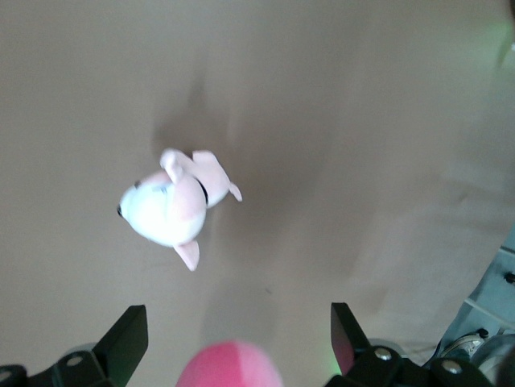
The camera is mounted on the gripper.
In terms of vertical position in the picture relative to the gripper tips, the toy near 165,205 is further up.
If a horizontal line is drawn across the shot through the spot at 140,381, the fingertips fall above it.
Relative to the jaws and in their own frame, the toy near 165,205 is 10.6 centimeters to the left, 1.9 centimeters up and 23.5 centimeters forward.
